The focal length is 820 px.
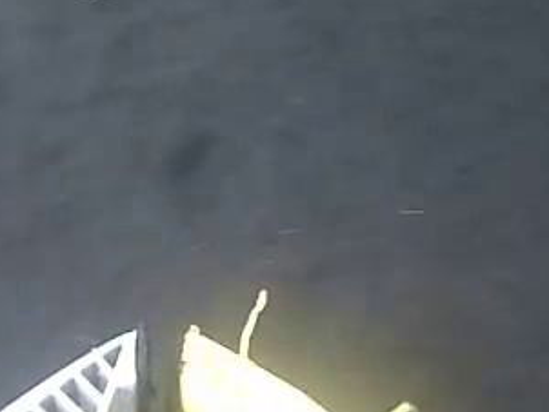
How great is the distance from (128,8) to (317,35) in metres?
0.06

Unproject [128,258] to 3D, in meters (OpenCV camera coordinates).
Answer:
(-0.042, 0.015, 0.233)

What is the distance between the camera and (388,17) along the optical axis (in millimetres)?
258

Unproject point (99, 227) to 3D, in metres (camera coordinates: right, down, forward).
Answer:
(-0.051, 0.006, 0.237)

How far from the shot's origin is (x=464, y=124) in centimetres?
24.1

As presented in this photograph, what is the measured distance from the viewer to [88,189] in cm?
24.3

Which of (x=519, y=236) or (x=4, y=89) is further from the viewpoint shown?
(x=4, y=89)

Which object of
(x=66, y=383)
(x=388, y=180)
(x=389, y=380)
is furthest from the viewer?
(x=388, y=180)

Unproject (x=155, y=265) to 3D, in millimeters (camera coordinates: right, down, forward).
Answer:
(-34, 17, 231)

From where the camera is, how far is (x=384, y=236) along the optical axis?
228 millimetres

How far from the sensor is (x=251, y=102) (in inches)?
9.83

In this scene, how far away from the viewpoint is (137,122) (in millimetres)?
251

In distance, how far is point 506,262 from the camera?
0.22 metres

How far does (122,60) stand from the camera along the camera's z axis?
0.26 meters

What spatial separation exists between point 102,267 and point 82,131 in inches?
1.79

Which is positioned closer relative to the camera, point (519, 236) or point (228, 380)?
point (228, 380)

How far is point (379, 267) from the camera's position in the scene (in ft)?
0.74

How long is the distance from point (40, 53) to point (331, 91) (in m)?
0.10

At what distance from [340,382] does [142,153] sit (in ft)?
0.29

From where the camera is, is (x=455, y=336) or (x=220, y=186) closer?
(x=455, y=336)

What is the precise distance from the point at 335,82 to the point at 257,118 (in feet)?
0.09

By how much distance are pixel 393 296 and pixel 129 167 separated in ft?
0.28

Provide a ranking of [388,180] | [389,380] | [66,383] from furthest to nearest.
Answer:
[388,180] > [389,380] > [66,383]
